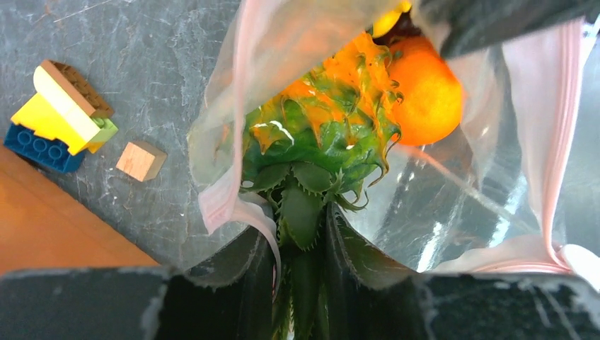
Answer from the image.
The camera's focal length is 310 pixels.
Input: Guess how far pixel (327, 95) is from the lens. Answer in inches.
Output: Estimated at 5.1 inches.
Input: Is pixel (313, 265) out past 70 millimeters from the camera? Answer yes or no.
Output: yes
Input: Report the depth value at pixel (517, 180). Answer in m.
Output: The depth is 0.326 meters.
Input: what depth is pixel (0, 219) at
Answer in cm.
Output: Around 22.1 centimeters.
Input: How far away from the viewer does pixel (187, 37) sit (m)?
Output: Roughly 0.312 meters from the viewpoint.
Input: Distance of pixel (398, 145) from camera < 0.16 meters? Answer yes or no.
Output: no
